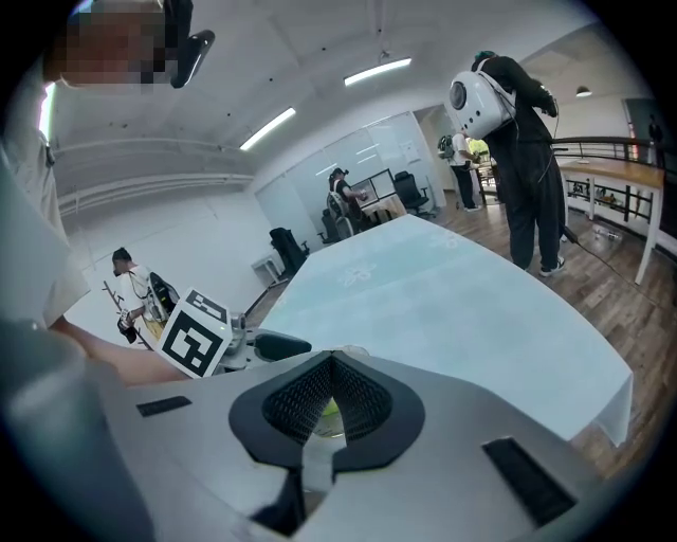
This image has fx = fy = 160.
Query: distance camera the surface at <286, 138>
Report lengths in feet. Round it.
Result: 10 ft, roughly.
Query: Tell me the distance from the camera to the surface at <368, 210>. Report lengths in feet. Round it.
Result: It's about 10 ft away.
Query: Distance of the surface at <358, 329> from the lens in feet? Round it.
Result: 1 ft.
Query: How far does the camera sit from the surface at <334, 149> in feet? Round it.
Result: About 11 ft from the camera.
